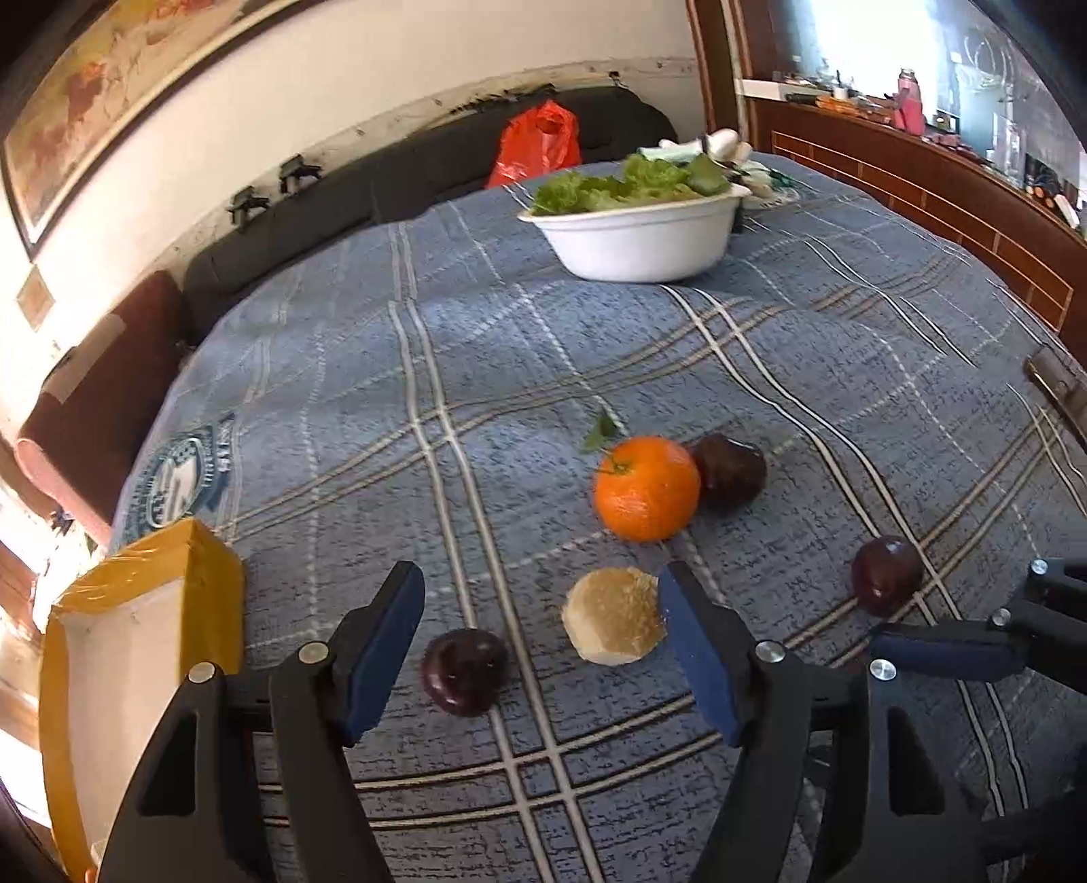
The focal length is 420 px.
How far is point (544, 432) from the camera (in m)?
0.180
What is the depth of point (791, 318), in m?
0.183
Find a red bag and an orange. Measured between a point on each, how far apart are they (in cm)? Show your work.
Red bag: at (537, 145), depth ≈ 76.8 cm
Orange: at (647, 488), depth ≈ 13.1 cm
Offset in the image plane ≈ 72.8 cm
Depth offset = 76.8 − 13.1 = 63.7 cm
Straight-line distance = √(offset in the image plane² + depth offset²) = √(72.8² + 63.7²) = 96.7 cm
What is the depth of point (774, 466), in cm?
15.4
